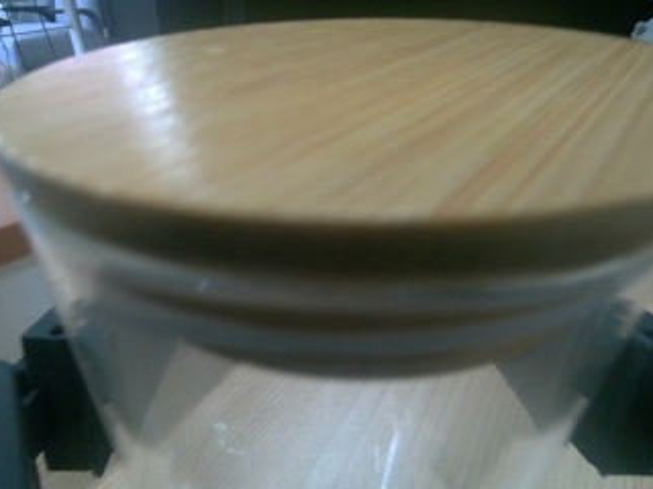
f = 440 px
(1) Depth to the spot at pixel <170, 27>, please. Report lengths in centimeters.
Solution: Approximately 136.0 centimeters.
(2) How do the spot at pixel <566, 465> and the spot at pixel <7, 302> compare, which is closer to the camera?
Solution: The spot at pixel <7, 302>.
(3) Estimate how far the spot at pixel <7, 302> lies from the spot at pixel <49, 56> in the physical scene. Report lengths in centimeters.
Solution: Approximately 255.0 centimeters.
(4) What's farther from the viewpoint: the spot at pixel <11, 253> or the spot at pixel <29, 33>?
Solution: The spot at pixel <29, 33>.
